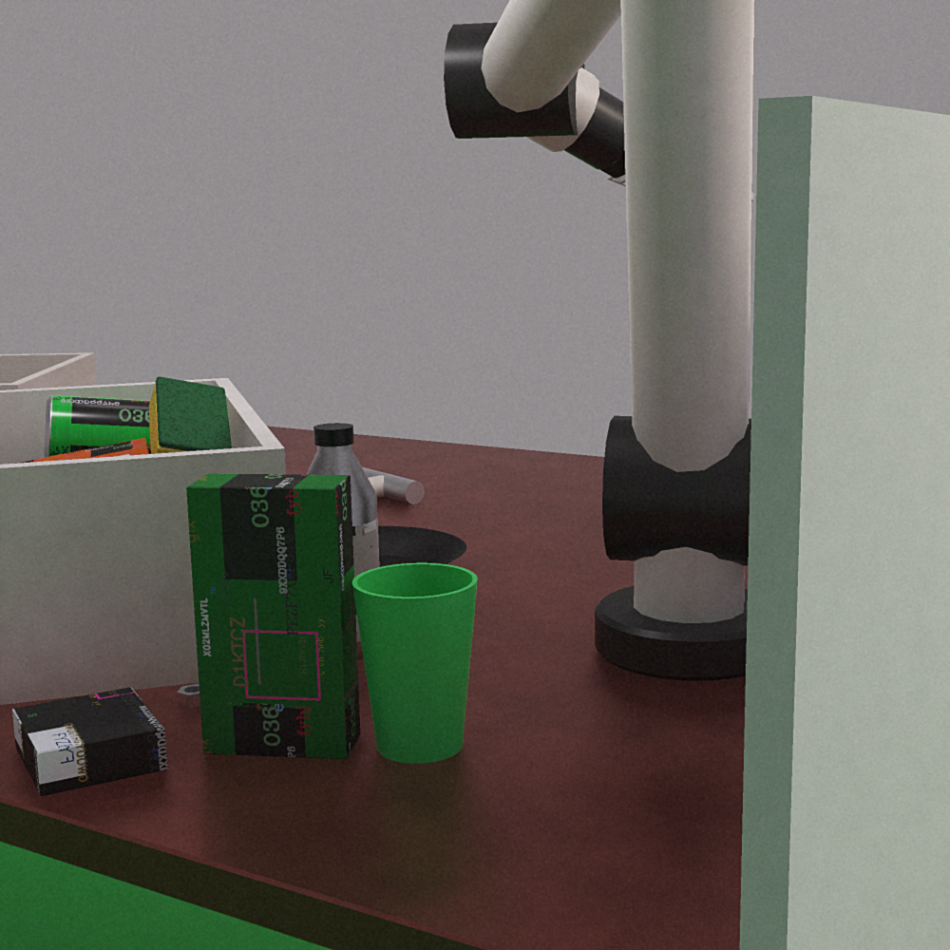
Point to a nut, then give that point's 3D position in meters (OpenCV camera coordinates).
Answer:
(189, 696), at (-0.199, 0.154, 0.960)

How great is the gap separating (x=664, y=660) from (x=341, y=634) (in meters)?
0.263

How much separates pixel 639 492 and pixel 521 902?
37.2 centimetres

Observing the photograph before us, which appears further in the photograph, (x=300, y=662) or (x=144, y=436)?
(x=144, y=436)

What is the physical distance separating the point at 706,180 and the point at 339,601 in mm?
359

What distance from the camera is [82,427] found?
1.230 meters

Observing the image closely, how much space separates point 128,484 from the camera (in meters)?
0.970

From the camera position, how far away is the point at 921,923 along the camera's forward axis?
79.5 centimetres

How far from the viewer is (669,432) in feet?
3.200

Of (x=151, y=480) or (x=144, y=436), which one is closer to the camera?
(x=151, y=480)

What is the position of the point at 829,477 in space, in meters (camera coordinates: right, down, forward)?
(0.143, 0.001, 0.554)

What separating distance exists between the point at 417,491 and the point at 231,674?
70.9 cm

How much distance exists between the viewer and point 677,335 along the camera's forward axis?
0.940 meters

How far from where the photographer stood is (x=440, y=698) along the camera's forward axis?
2.800 feet

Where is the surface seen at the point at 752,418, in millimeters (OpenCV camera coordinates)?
(106, -22, 526)

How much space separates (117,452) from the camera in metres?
1.133

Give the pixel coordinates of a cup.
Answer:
[417,655]

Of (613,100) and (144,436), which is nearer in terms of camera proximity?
(144,436)

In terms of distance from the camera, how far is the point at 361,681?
100.8cm
